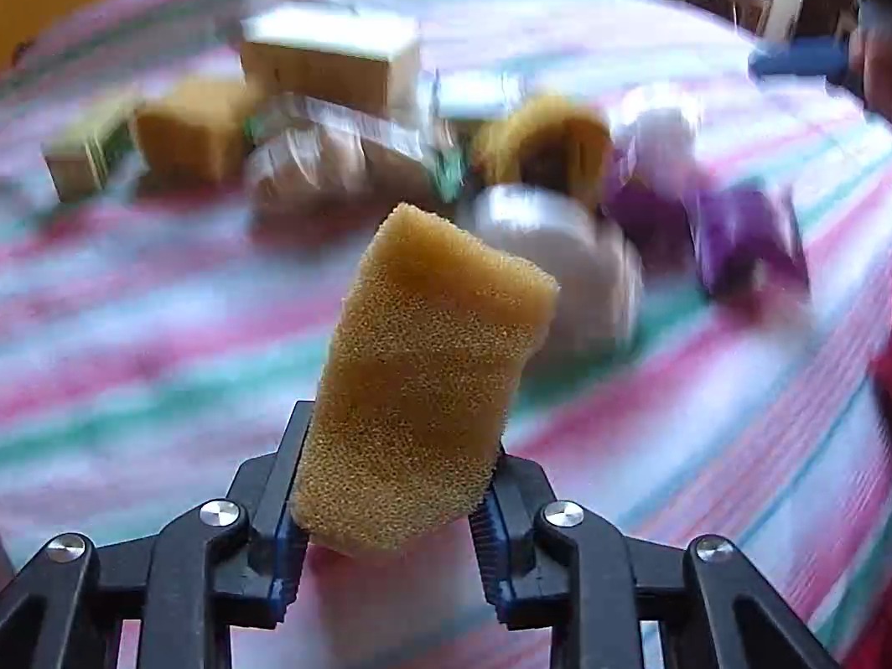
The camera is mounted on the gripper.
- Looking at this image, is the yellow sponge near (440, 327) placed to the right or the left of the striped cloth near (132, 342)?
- right
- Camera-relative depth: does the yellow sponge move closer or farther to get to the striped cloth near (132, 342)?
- farther
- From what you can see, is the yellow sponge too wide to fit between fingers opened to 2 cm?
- yes
